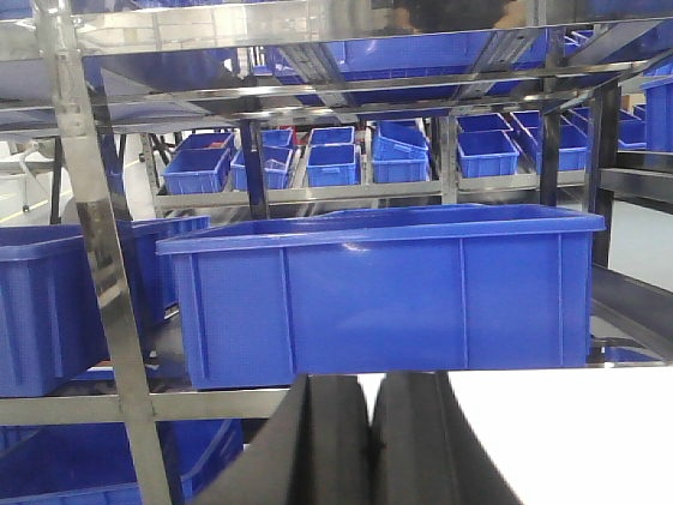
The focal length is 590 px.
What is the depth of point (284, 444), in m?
0.09
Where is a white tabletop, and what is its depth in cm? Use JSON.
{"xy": [624, 469], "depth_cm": 42.8}
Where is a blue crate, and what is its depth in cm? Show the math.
Pixel: (384, 294)
Opposite edges: (180, 306), (592, 280)
Size in pixels = sqrt((592 - 180)**2 + (306 - 280)**2) = 413 px
Actual size ~ 44.5 cm
Distance = focal length * actual size / size in pixels = 590 * 44.5 / 413 = 63.6 cm
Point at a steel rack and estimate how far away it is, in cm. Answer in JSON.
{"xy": [102, 240], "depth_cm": 63.8}
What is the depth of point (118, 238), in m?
0.64
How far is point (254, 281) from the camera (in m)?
0.64
